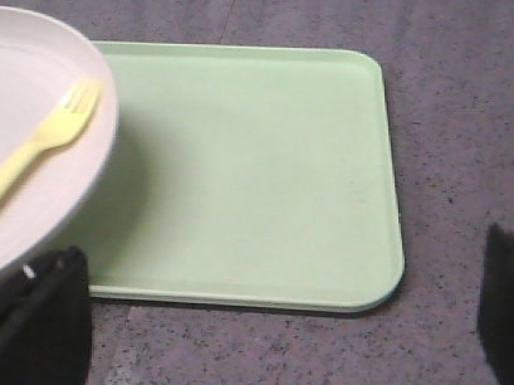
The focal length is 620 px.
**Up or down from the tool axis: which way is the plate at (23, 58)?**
down

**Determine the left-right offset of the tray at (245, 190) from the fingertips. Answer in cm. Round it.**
2 cm to the left

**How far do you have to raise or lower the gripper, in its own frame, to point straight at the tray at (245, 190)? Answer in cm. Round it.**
12 cm down

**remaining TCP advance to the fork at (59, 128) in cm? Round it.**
27 cm

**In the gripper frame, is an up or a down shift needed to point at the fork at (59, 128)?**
down

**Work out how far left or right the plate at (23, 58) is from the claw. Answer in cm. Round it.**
18 cm to the left

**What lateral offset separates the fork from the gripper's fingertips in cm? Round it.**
14 cm to the left

